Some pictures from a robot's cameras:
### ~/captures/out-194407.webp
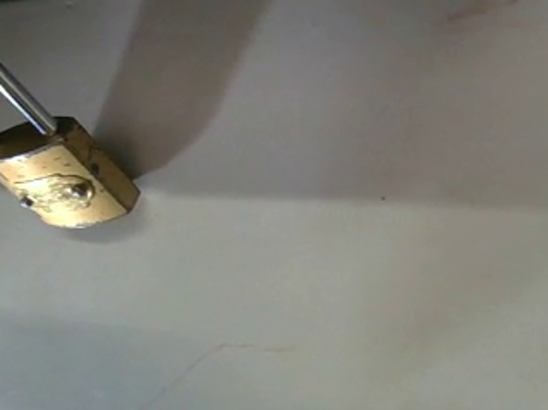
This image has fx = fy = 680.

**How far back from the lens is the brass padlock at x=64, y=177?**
15.8 centimeters

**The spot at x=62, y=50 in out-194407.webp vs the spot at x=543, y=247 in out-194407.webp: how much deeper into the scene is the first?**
5.5 centimeters

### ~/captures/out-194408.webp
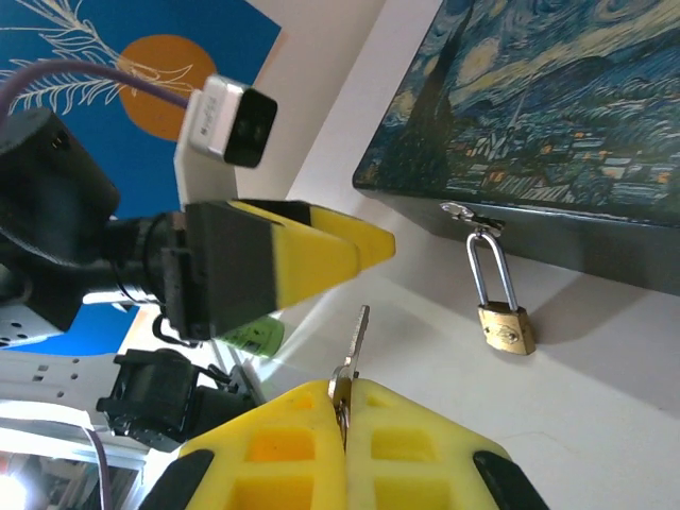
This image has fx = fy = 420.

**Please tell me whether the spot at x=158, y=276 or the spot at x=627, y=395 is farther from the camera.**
The spot at x=158, y=276

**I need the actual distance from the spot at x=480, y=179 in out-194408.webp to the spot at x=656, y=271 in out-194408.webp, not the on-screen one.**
8.1 centimeters

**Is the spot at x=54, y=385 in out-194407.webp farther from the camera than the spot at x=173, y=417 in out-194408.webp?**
No

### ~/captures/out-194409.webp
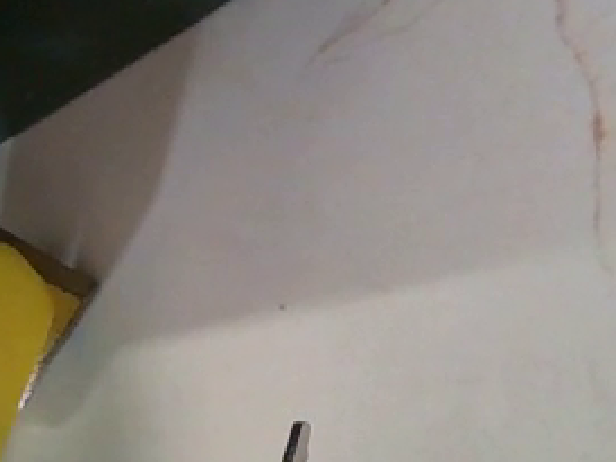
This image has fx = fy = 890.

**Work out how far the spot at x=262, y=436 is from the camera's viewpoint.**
13.2 centimeters

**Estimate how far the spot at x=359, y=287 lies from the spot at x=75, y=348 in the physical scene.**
7.1 centimeters

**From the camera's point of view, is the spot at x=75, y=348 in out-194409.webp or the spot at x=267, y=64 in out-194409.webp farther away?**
The spot at x=75, y=348 in out-194409.webp

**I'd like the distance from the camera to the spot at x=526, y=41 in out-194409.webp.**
10.8 centimeters

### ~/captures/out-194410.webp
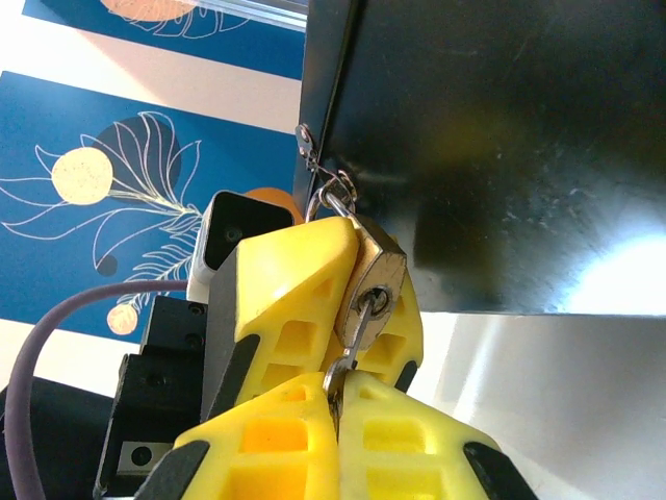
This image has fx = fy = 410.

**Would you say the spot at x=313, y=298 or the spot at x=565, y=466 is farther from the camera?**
The spot at x=565, y=466

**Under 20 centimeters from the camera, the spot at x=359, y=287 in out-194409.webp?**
Yes

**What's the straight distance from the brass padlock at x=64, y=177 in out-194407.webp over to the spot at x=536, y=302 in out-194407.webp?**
10.7 centimeters

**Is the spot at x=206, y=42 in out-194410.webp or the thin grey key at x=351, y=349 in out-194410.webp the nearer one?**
The thin grey key at x=351, y=349 in out-194410.webp

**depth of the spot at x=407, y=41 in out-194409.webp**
12.0 centimeters

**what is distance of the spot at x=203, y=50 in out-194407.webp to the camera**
16.1 centimeters

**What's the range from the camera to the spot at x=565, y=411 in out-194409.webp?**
10.1 centimeters

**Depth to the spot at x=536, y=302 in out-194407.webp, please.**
12.8 centimeters

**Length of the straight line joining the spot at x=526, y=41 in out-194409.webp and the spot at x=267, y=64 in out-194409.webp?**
4.3 centimeters

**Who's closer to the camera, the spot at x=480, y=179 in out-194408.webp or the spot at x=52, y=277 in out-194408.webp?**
The spot at x=480, y=179 in out-194408.webp

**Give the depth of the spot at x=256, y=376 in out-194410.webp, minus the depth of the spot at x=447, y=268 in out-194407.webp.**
-2.8 centimeters

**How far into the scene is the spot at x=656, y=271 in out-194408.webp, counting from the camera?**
16.8 centimeters

